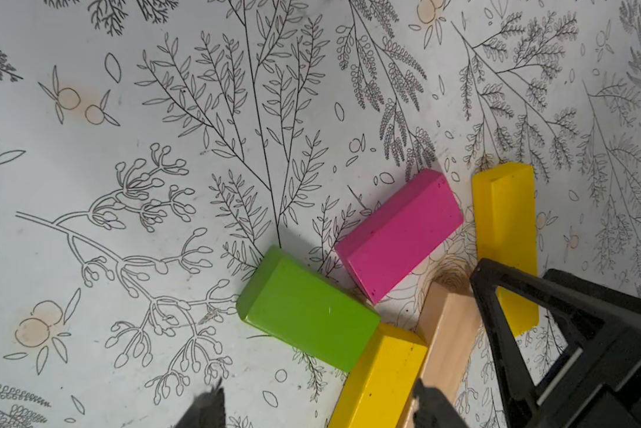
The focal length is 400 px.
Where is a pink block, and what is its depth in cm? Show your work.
Location: (413, 222)
Endpoints: (353, 276), (450, 191)
Size in the image = √((450 − 353)² + (276 − 191)²) = 129 px
Physical size ≈ 6.1 cm
Depth = focal length × physical size ÷ size in the image = 400 × 6.1 ÷ 129 = 18.9 cm
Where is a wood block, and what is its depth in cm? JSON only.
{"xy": [448, 328], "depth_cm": 20.7}
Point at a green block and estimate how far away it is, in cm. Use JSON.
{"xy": [288, 303], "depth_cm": 16.6}
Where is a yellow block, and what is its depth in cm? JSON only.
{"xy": [382, 376], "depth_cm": 19.5}
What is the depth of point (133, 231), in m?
0.151
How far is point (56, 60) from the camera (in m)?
0.133
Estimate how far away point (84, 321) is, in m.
0.150
